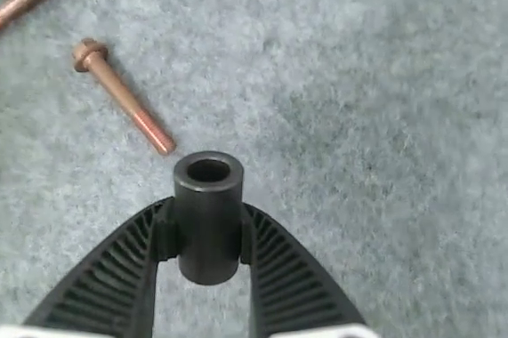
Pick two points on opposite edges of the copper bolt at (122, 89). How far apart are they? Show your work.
True size ≈ 6.8 cm
Edges: (77, 44), (170, 137)
Size in pixels = √((170 − 77)² + (137 − 44)²) = 132 px
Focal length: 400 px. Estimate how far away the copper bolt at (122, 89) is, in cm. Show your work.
Depth = focal length × true size ÷ size in pixels = 400 × 6.8 ÷ 132 = 20.6 cm
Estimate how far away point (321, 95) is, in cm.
20.7
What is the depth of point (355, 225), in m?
0.195
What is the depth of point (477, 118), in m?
0.196
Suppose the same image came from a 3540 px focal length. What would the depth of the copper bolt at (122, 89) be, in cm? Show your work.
Depth = focal length × true size ÷ size in pixels = 3540 × 6.8 ÷ 132 = 182.4 cm
